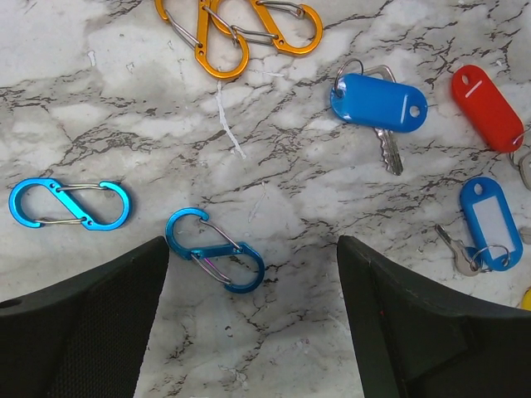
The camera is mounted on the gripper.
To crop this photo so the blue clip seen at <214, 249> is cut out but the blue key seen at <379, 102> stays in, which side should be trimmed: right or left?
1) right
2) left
2
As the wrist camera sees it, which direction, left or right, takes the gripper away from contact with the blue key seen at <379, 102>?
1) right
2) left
2
